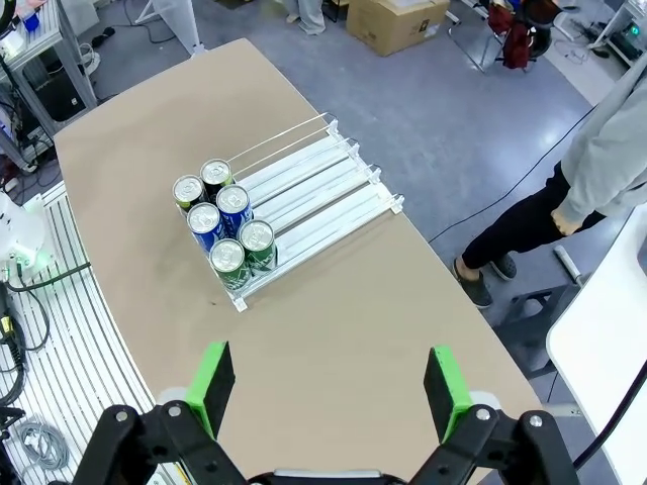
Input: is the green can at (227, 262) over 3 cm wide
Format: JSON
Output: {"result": true}
